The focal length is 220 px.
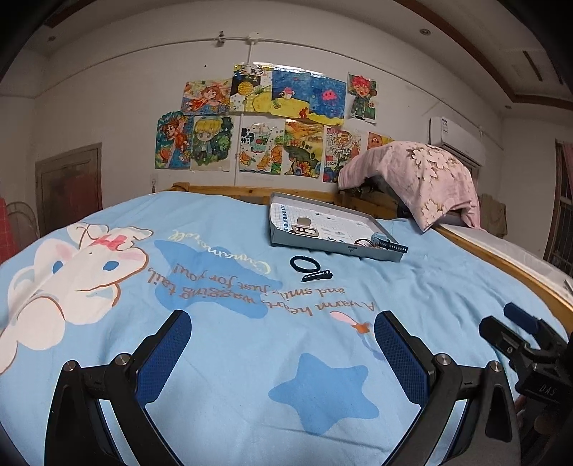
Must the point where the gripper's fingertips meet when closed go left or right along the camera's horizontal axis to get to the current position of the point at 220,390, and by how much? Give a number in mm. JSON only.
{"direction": "left", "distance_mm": 53}

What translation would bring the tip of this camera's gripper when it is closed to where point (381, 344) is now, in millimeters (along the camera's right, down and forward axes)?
(51, 14, -32)

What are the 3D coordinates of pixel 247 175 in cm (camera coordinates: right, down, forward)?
(-22.3, -46.6, 131.2)

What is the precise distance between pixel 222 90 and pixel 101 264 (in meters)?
1.333

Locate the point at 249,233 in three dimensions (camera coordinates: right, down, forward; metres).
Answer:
(-0.075, -0.038, 0.490)

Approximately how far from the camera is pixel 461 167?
70.5 centimetres

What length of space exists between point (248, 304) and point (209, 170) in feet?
3.958

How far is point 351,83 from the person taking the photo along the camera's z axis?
1163 mm

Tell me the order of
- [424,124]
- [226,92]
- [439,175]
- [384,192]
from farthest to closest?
[424,124] > [226,92] > [384,192] > [439,175]

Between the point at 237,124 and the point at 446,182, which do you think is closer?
the point at 446,182

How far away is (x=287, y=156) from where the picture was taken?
4.287 feet

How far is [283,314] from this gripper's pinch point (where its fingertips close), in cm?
14.8

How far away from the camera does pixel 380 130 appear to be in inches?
51.97

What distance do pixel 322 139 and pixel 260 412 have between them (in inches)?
57.56

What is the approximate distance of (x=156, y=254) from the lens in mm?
281

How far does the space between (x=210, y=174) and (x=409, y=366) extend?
1399 millimetres

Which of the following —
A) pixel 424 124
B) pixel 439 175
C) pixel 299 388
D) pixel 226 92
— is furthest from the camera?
pixel 424 124

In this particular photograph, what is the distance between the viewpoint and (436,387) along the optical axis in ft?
0.162

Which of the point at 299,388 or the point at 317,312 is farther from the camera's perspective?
the point at 317,312

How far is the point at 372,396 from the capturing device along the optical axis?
16.0cm

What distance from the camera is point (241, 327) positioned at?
0.748 ft

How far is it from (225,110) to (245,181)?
19.38 inches

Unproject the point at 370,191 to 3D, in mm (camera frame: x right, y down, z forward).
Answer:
(493, -332, 1146)

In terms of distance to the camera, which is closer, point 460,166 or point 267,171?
point 460,166

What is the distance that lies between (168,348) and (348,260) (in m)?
0.453

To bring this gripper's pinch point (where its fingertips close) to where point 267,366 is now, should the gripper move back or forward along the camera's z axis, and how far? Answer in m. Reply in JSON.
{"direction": "forward", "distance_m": 0.059}

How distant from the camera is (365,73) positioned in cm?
113.7
